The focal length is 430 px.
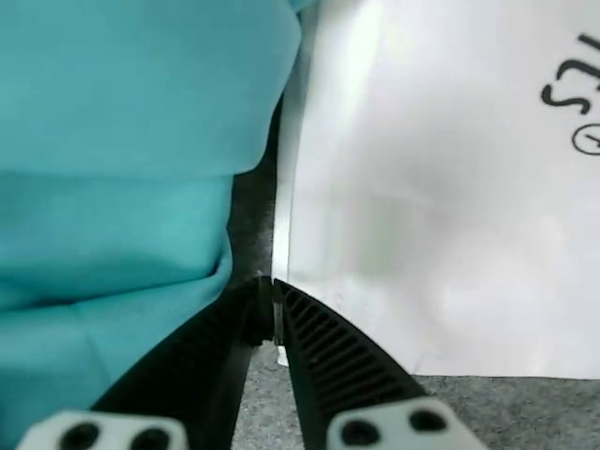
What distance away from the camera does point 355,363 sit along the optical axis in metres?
0.093

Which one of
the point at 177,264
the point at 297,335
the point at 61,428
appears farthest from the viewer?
the point at 177,264

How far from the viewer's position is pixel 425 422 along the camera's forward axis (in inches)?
3.04

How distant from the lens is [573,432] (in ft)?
0.678

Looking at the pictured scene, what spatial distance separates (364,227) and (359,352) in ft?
0.199

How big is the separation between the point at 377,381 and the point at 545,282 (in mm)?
108

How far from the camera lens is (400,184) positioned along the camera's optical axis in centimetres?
14.5

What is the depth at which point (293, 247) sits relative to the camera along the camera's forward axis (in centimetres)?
15.2

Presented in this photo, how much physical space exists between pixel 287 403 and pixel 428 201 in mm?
108

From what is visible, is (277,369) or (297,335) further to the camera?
(277,369)

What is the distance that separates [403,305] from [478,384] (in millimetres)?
59

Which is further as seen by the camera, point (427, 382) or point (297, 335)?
point (427, 382)

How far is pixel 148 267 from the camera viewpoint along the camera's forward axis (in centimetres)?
14.7

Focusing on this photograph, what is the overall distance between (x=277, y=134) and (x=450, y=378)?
126 millimetres

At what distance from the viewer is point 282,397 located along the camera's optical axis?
0.612ft

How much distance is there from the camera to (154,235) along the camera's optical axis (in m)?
0.140

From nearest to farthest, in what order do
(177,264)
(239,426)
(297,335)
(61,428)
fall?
(61,428) → (297,335) → (177,264) → (239,426)

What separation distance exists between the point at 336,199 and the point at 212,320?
6.1 centimetres

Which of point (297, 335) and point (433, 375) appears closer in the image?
point (297, 335)

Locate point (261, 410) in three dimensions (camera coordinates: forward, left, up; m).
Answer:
(0.190, 0.012, -0.084)

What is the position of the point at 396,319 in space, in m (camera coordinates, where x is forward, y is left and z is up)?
(0.164, -0.042, -0.037)

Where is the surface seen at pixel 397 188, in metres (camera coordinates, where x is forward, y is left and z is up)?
(0.146, -0.038, 0.011)

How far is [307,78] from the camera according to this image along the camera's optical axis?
132 millimetres
